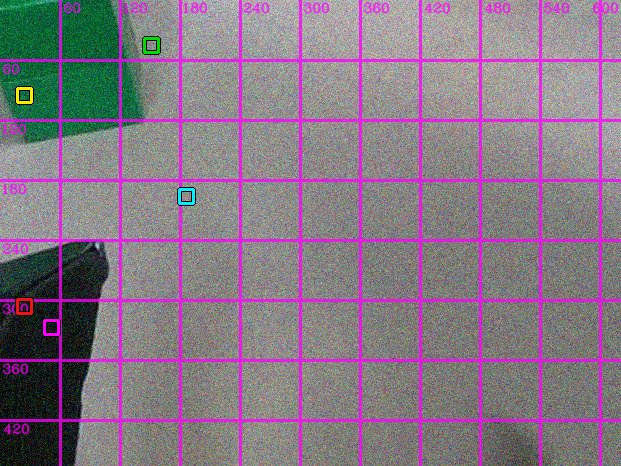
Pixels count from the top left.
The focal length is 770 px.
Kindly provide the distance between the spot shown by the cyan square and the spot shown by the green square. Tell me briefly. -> My estimate is 6.7 cm.
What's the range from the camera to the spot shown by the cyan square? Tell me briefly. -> Its depth is about 17.8 cm.
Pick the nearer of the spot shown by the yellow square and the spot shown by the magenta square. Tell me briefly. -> It's the spot shown by the magenta square.
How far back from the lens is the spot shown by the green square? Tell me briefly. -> About 22.3 cm.
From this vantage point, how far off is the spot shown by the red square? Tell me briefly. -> 7.5 cm from the camera.
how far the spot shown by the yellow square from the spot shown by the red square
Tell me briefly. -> Roughly 11.8 cm.
